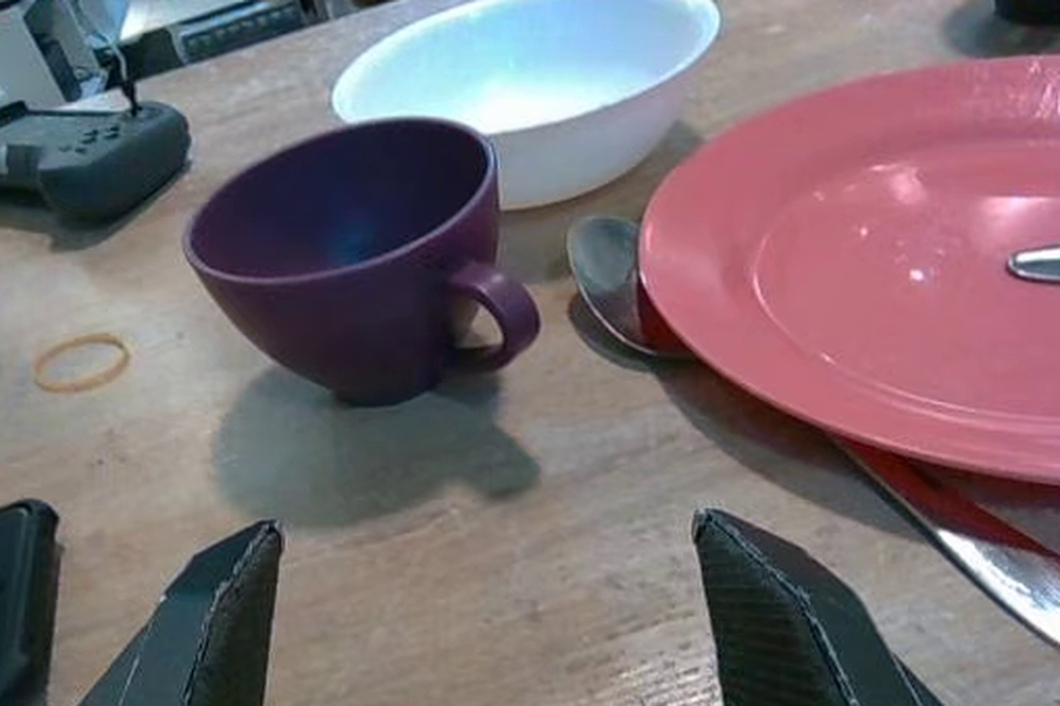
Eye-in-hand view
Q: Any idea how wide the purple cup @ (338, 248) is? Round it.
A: Around 8 cm.
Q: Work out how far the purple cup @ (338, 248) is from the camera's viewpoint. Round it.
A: Around 31 cm.
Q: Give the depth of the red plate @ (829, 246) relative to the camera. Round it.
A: Around 27 cm.
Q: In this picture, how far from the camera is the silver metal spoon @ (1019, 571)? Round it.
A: Around 18 cm.
